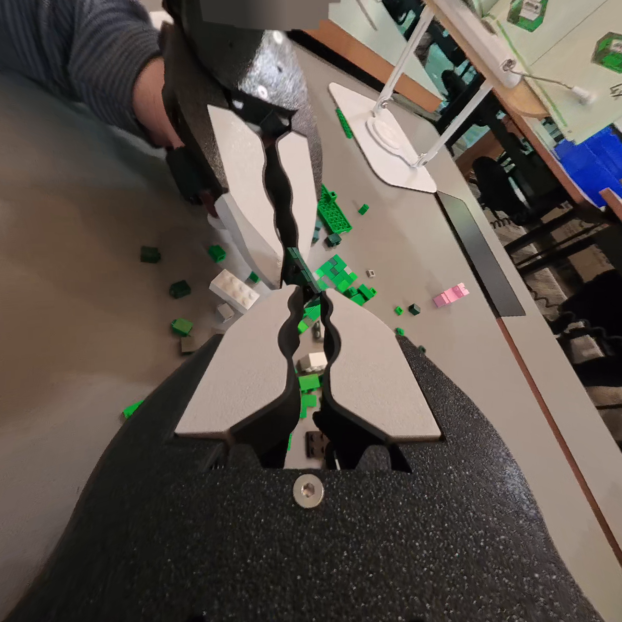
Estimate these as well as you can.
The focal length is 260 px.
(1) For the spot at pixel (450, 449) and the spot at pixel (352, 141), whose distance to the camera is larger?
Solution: The spot at pixel (352, 141).
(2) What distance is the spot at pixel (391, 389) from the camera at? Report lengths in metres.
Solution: About 0.074 m.
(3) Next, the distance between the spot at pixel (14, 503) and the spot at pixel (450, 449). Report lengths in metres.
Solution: About 0.170 m.
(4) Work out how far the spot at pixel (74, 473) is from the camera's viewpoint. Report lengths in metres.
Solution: About 0.120 m.
